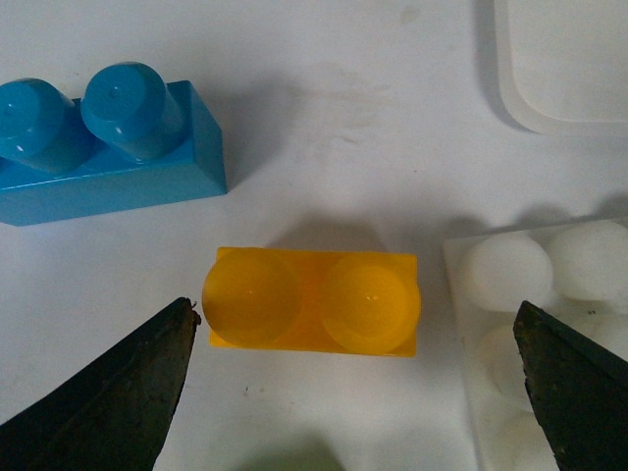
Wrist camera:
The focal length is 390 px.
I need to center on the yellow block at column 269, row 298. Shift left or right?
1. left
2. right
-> 1
